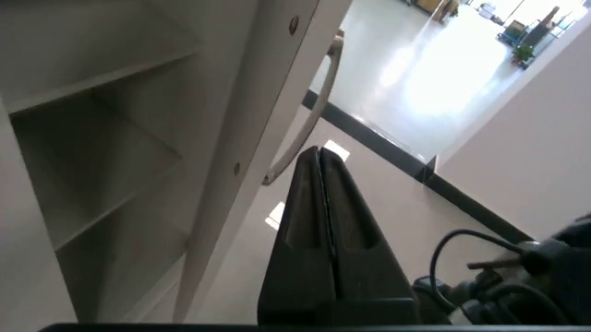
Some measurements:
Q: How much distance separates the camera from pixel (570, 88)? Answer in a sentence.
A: In camera coordinates, pixel (570, 88) has a depth of 97.6 cm.
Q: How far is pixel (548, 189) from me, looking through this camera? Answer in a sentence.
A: Pixel (548, 189) lies at roughly 112.4 cm from the camera.
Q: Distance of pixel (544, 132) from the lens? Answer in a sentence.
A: In camera coordinates, pixel (544, 132) has a depth of 105.5 cm.
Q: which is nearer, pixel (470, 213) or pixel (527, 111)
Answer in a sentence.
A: Of pixel (470, 213) and pixel (527, 111), nearest the camera position is pixel (527, 111).
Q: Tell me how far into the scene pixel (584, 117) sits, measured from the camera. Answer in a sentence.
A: From the lens, pixel (584, 117) is about 97.1 cm away.
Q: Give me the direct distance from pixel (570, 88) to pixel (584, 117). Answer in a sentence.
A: The distance separating pixel (570, 88) and pixel (584, 117) is roughly 10.2 cm.
